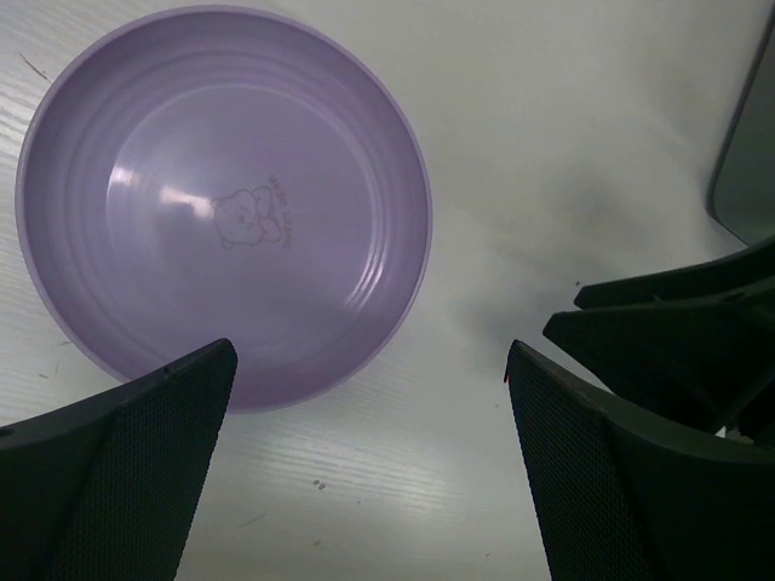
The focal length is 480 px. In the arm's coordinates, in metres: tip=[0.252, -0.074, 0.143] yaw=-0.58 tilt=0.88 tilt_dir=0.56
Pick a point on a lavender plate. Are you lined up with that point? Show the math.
Lavender plate: pixel (222, 180)
Going straight down, the gripper lands at: (272, 300)
Offset right in the picture ≈ -0.026 m
Offset up in the picture ≈ 0.065 m
Picture right, in the arm's axes = (cos(yaw), sin(yaw)) = (cos(-0.58), sin(-0.58)) = (0.836, -0.548)
Picture up, in the arm's axes = (-sin(yaw), cos(yaw)) = (0.548, 0.836)
Move = offset right × picture right + offset up × picture up = -0.026 × (0.836, -0.548) + 0.065 × (0.548, 0.836) = (0.014, 0.069) m
New position = tip + move = (0.252, -0.074) + (0.014, 0.069) = (0.266, -0.005) m
Length of the move = √(0.014² + 0.069²) = 0.070 m
Lined up (within 0.02 m)? 0.070 ≥ 0.02, so no
